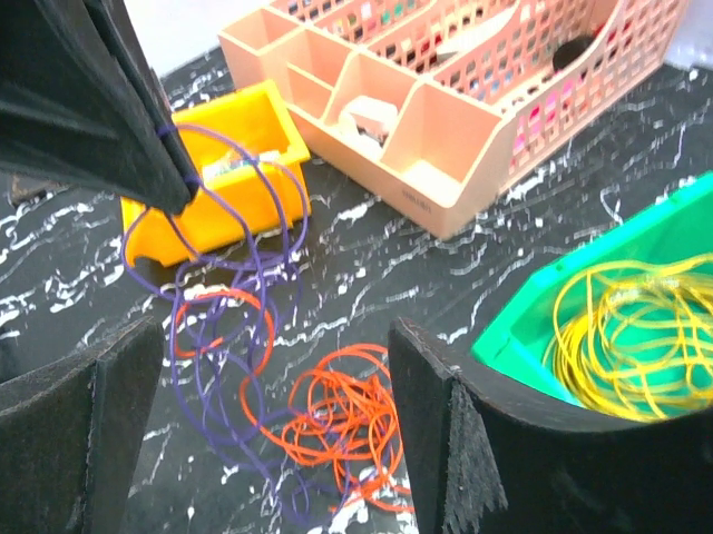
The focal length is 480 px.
Prompt: hmm, the green plastic bin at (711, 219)... left of my hand or right?
Response: Right, I think.

Prompt: how far ahead along the gripper direction is the green plastic bin
Response: Looks like 13.3 cm.

Prompt: Advance the TCP 80 cm along its approach direction: would it remain short of the peach slotted organiser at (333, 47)? Return a boolean.
Response: false

Prompt: Which way must you shift to be aligned with the peach slotted organiser: left or right?
Response: Right, no doubt.

